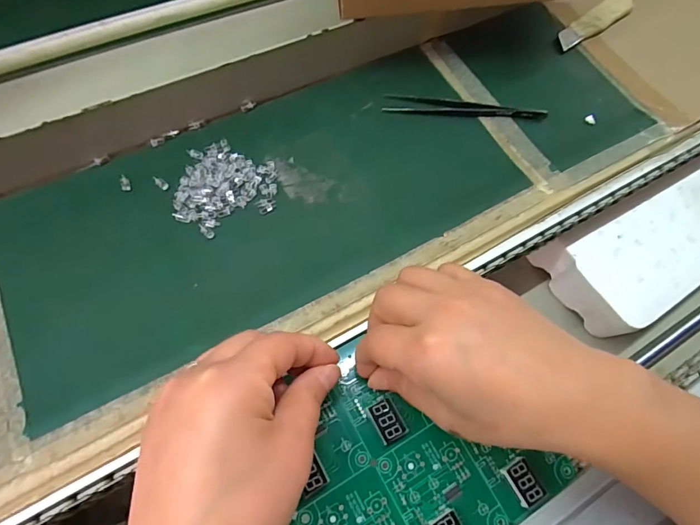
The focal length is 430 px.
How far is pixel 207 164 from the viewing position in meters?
0.318

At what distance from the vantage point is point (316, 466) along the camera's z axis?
24.2 cm

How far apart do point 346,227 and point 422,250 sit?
0.056m

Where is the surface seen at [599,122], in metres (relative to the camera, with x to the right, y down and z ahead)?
(0.213, -0.119, 0.349)

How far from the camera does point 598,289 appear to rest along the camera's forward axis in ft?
1.154

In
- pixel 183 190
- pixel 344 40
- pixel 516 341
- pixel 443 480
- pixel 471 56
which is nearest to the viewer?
pixel 516 341

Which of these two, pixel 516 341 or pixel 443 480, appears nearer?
pixel 516 341

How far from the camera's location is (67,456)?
24.2cm

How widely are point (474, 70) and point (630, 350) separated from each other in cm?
29.5

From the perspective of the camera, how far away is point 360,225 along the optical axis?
0.303 m

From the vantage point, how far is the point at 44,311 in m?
0.277

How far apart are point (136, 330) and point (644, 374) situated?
10.98 inches

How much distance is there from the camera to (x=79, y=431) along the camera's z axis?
24.6cm

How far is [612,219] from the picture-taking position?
37.2 cm

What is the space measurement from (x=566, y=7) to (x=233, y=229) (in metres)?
0.383

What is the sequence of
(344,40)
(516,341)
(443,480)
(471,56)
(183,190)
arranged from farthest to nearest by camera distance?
(471,56) → (344,40) → (183,190) → (443,480) → (516,341)

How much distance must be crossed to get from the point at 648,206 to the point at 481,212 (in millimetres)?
206

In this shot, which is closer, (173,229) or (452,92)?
(173,229)

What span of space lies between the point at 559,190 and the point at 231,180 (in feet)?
0.802

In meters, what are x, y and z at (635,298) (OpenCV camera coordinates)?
(0.245, 0.031, 0.349)

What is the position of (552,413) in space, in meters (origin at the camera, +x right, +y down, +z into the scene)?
(0.091, 0.067, 0.185)

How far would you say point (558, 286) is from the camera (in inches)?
15.70

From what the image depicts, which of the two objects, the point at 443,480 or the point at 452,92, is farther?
the point at 452,92
